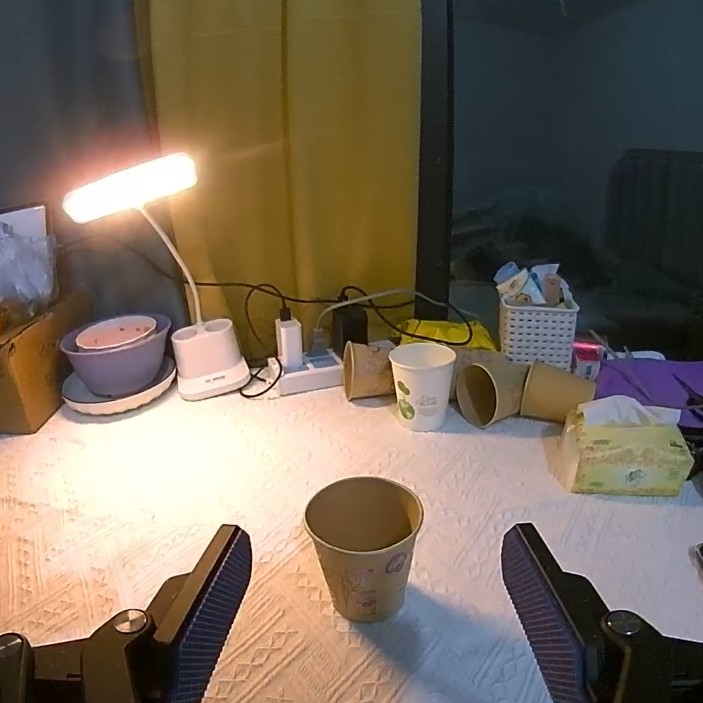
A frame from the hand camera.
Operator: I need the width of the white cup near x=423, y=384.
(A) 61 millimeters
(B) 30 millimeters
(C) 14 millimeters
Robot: A
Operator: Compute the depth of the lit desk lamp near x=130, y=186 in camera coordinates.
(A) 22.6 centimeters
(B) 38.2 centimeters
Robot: B
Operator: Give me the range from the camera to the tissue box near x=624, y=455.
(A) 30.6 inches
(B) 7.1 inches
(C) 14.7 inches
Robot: C
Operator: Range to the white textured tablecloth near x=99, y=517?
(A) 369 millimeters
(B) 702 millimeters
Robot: A
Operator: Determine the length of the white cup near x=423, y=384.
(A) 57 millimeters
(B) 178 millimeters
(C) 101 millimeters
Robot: C
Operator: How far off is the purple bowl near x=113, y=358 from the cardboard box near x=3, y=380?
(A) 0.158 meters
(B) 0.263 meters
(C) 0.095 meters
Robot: A
